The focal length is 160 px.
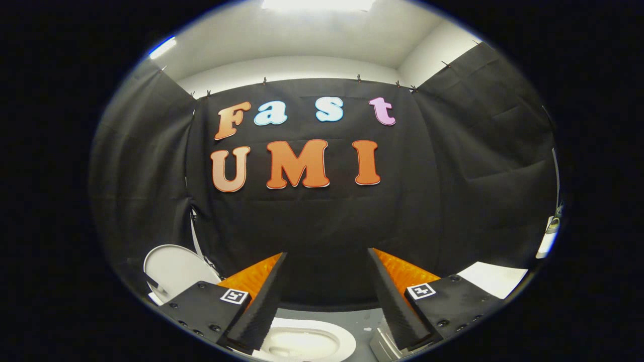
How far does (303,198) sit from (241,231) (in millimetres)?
453

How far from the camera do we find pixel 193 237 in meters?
0.88

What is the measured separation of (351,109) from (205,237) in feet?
4.80

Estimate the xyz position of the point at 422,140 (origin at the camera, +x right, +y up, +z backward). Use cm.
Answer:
(69.4, 39.0, -100.2)

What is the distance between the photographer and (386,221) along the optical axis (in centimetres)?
90.2

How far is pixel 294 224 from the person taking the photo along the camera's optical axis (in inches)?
34.39

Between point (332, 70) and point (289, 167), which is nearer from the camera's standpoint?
point (289, 167)

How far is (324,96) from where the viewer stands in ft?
3.23

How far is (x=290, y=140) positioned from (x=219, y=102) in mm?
797

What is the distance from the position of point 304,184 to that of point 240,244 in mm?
597

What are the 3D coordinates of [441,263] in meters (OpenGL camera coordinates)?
(0.860, -0.647, -0.880)

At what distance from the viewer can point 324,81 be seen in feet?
3.32

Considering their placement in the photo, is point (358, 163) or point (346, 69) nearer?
point (358, 163)

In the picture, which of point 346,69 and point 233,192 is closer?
point 233,192

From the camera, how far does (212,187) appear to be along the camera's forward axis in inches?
35.21

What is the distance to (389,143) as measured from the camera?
0.97 m

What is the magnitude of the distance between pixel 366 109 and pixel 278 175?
77.0cm

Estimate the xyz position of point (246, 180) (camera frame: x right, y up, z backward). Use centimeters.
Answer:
(-46.9, 5.0, -89.0)

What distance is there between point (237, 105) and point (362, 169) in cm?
103.3

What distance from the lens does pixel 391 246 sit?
0.89 meters

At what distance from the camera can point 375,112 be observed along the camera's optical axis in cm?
100.8
